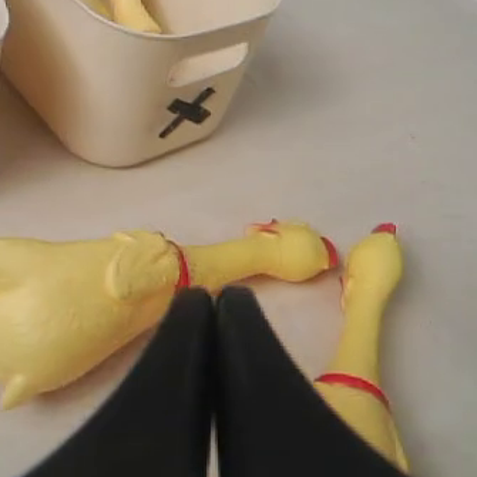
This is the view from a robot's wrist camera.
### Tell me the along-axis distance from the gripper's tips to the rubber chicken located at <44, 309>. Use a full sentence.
Looking down the gripper's axis, the fingertips are behind the rubber chicken located at <44, 309> by 8.4 inches.

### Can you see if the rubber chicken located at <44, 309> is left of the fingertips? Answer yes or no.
Yes.

